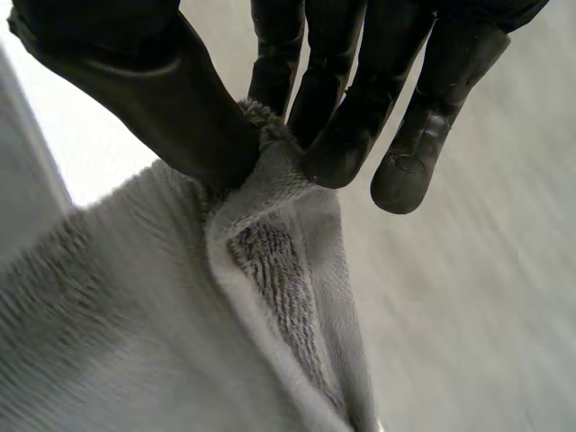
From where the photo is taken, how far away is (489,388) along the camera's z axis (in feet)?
1.725

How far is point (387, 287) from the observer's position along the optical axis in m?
0.575

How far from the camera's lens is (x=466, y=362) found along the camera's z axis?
53.6 centimetres

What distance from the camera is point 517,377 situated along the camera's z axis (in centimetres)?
51.0

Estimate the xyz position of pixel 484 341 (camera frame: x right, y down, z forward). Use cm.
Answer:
(29.8, 19.2, 52.4)

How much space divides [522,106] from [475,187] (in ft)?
0.410

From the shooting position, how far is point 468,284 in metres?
0.528

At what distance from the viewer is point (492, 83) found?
50.0 centimetres

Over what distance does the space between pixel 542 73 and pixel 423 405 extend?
0.522 m

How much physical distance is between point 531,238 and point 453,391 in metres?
0.260

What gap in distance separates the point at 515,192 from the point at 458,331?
223 mm

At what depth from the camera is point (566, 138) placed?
0.471 meters

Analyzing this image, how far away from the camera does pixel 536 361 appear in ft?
1.639

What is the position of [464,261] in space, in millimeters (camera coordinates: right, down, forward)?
(270, 73, 528)

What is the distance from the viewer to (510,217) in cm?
50.1

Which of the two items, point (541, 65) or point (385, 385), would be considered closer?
point (541, 65)

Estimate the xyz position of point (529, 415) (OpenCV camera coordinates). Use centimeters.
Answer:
(35.3, 29.2, 50.7)

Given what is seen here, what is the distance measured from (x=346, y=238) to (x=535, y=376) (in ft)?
1.088

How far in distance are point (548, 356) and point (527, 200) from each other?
0.222 m
